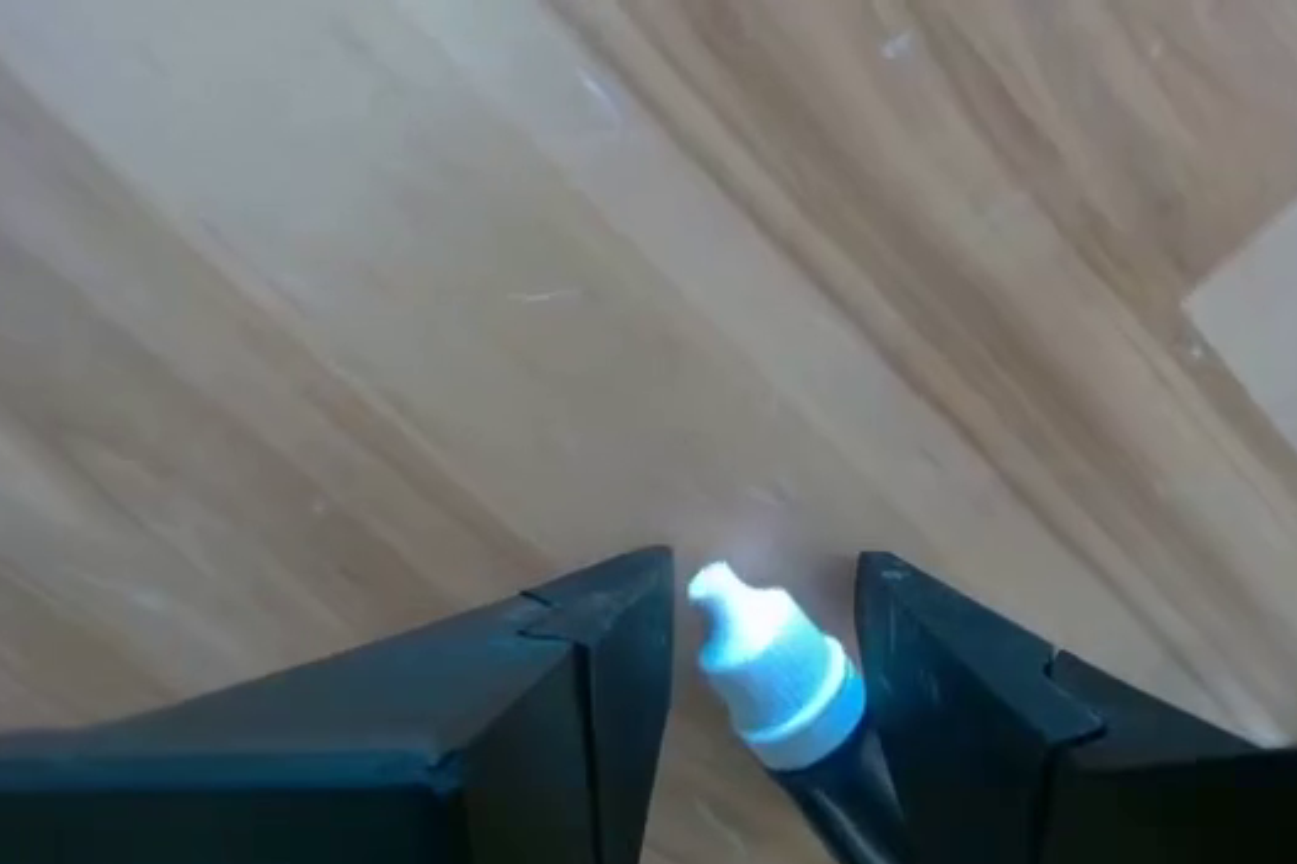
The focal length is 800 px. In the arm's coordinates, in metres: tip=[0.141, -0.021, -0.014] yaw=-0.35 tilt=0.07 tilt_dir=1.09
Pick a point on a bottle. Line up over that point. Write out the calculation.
Bottle: pixel (778, 668)
Going straight down, the gripper lands at: (776, 581)
Gap right in the image ≈ 0.000 m
Gap up in the image ≈ -0.009 m
Image right, in the arm's axes = (cos(yaw), sin(yaw)) = (cos(-0.35), sin(-0.35)) = (0.939, -0.343)
Image up, in the arm's axes = (-sin(yaw), cos(yaw)) = (0.343, 0.939)
Move = gap right · image right + gap up · image up = 0.000 · (0.939, -0.343) + (-0.009) · (0.343, 0.939) = (-0.003, -0.008) m
Goal = tip + move = (0.141, -0.021) + (-0.003, -0.008) = (0.138, -0.029) m
Distance to move = √((-0.003)² + (-0.008)²) = 0.009 m
Lined up to begin with (within 0.02 m)? 0.009 < 0.02, so yes
